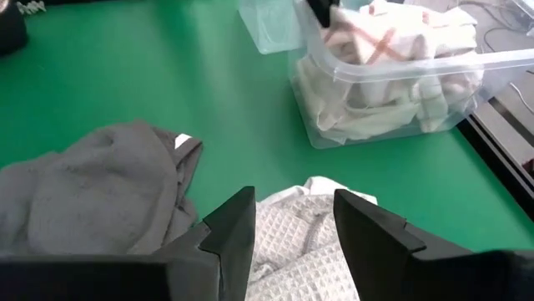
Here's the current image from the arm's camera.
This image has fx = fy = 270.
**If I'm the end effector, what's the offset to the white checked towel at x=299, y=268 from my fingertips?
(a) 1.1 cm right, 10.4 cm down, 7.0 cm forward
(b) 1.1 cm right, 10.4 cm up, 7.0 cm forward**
a

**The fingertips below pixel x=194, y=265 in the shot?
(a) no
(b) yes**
a

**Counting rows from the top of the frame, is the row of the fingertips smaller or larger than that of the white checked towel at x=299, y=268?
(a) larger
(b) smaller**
b

